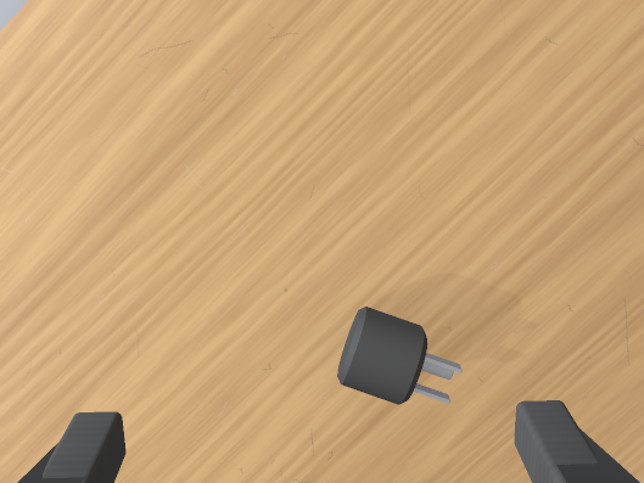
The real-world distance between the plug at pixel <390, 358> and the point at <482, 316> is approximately 2.1 inches.
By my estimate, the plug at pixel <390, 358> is 10.8 inches from the camera.
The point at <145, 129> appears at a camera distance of 11.9 inches.
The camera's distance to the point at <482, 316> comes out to 12.0 inches.
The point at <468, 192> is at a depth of 11.7 inches.
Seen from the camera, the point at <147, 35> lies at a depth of 11.7 inches.
